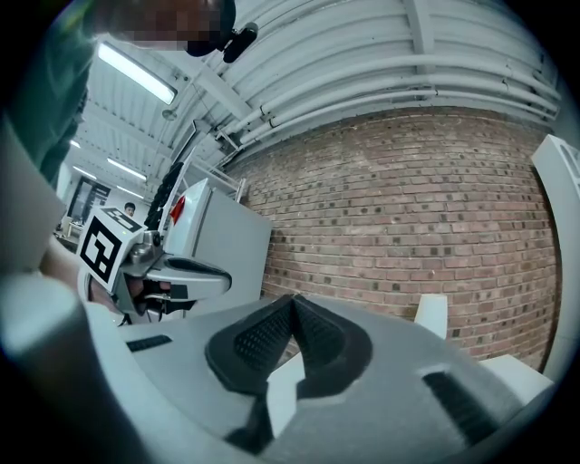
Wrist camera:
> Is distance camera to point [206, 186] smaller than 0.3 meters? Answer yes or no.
no
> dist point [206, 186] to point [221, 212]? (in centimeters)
14.6 centimeters
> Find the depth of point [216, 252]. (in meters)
0.599 meters
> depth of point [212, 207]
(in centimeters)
58.6 centimeters
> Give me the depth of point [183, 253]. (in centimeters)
46.4 centimeters
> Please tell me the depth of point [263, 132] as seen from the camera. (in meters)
1.255 meters
